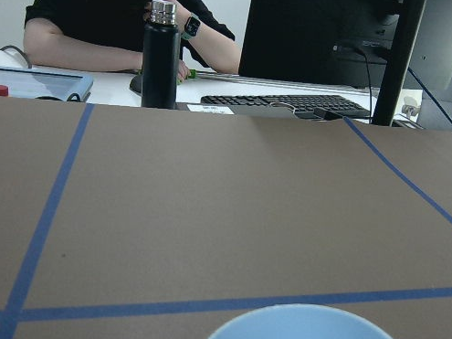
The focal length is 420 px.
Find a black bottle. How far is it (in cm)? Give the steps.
Pixel: (161, 34)
Endpoints: (143, 53), (178, 55)
Size in the image = √((178 − 143)² + (55 − 53)²) = 35 px
True size ≈ 6.6 cm
Distance from the camera = focal length × true size / size in the image = 420 × 6.6 / 35 = 79.2 cm
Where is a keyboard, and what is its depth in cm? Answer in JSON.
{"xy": [302, 104], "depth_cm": 106.6}
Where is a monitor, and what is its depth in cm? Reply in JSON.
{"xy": [319, 2], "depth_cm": 73.3}
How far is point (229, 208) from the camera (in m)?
0.406
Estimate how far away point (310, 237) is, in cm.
38.5
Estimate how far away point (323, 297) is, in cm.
31.4
